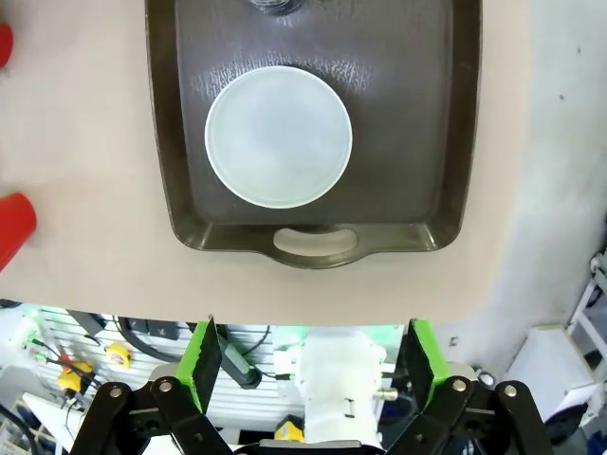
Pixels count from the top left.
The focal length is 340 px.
Operator: What depth does the camera see the pale grey bowl @ [280, 136] at?
Robot: About 29.8 centimetres.
Operator: Calculate the distance from the point at [237, 137] to the pale grey bowl @ [280, 136].
Robot: About 4.0 centimetres.
Operator: Please determine how far apart the point at [490, 320] and the point at [514, 14] are.
Robot: About 167.5 centimetres.
Operator: Give me the range from the camera to the point at [514, 14].
Robot: About 23.7 centimetres.
Operator: which one closer to camera, the point at [237, 137] or the point at [519, 194]?
Robot: The point at [237, 137].
Operator: The point at [408, 221] is how far from the camera?
Robot: About 34.4 centimetres.
Operator: I'm trying to figure out if the point at [568, 70] or the point at [490, 320] is closer to the camera. Which?
Robot: The point at [568, 70].
